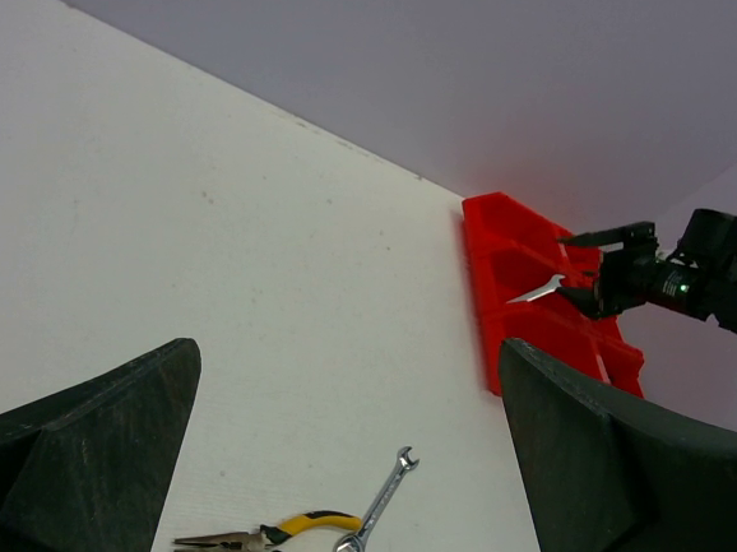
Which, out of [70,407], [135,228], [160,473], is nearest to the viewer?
[70,407]

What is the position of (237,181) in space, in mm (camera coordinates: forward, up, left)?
(624, 117, 163)

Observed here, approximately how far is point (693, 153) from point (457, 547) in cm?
78.7

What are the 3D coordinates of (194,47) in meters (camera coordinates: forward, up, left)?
(0.677, 0.308, 0.235)

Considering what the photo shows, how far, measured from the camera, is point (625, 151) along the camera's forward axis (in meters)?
0.867

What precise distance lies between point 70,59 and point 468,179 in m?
0.618

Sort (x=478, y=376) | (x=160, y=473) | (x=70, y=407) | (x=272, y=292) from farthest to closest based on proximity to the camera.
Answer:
(x=478, y=376)
(x=272, y=292)
(x=160, y=473)
(x=70, y=407)

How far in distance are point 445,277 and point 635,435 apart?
69.2 centimetres

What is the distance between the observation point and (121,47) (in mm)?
639

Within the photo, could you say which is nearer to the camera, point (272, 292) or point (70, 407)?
point (70, 407)

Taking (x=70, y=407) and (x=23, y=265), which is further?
(x=23, y=265)

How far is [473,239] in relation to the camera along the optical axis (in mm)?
818

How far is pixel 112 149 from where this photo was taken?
0.543 meters

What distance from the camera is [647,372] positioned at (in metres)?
0.919

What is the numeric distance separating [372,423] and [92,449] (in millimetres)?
466

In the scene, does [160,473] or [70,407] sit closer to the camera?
[70,407]

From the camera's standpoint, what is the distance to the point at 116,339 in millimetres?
432

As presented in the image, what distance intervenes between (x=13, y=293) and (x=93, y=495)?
395mm

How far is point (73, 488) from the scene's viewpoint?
0.086 meters

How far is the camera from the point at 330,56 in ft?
2.296

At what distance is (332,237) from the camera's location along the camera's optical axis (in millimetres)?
667

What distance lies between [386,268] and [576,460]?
60.4 cm

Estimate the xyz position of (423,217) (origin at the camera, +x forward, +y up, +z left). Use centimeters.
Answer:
(82.2, 9.6, -9.1)
